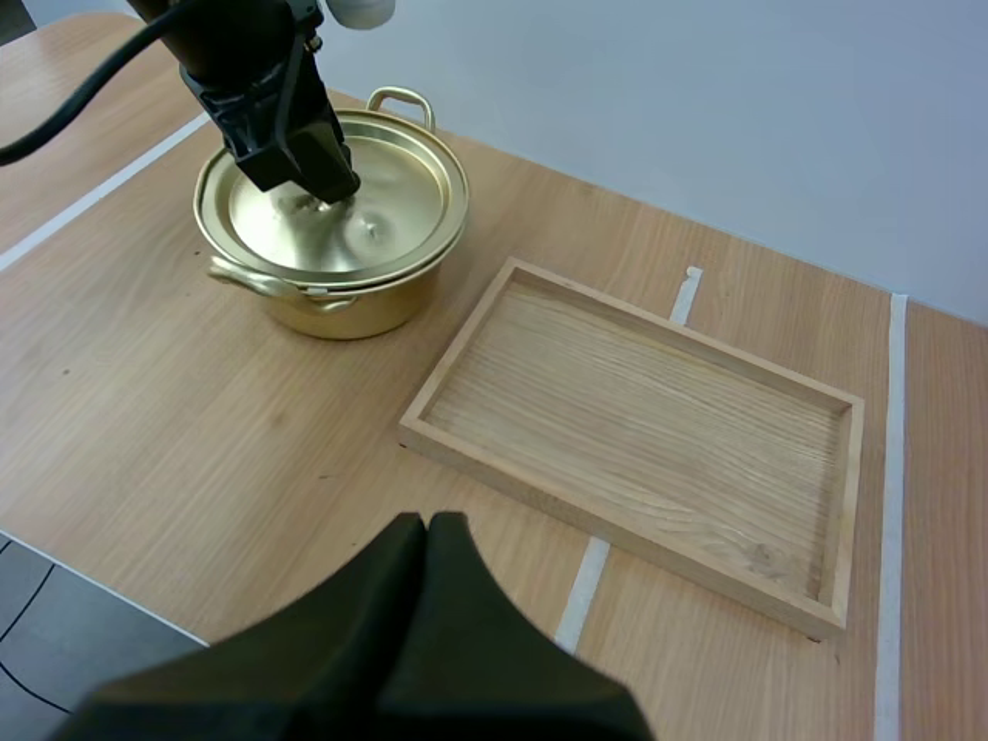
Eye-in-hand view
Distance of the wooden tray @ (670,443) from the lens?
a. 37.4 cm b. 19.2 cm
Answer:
a
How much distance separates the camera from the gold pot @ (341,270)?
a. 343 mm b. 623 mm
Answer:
a
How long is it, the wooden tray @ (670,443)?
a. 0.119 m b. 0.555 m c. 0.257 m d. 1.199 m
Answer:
c
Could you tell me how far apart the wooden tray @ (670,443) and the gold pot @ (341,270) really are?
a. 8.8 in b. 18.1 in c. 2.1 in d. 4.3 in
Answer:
a
